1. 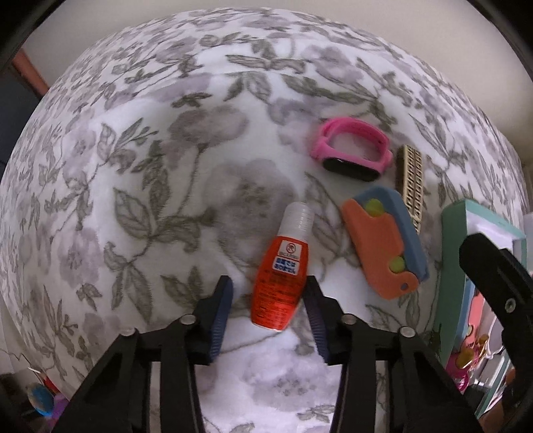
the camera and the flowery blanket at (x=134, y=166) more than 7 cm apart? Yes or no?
yes
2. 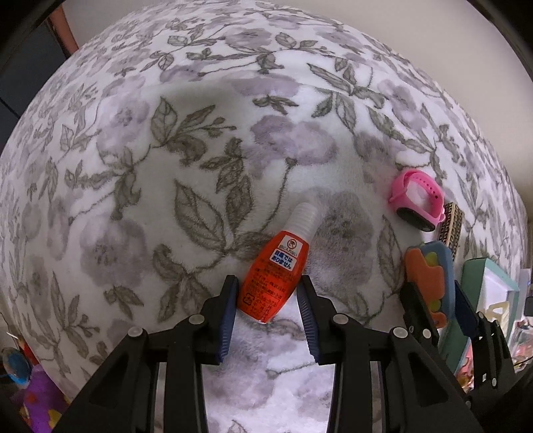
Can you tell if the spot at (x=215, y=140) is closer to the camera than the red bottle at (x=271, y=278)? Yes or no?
no
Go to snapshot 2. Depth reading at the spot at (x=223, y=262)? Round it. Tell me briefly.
Estimated at 12 cm.
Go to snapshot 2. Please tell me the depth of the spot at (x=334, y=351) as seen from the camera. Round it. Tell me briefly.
Maybe 6 cm.
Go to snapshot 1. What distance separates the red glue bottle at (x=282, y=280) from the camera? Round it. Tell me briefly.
About 10 cm from the camera.
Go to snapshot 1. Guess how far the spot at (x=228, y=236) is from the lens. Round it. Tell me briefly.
Close to 13 cm.
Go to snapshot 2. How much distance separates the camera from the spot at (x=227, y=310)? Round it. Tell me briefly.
That's 9 cm.
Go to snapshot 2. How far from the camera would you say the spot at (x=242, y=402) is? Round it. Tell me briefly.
It's roughly 11 cm from the lens.
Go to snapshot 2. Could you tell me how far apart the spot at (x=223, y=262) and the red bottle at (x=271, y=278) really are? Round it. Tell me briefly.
Estimated: 4 cm.
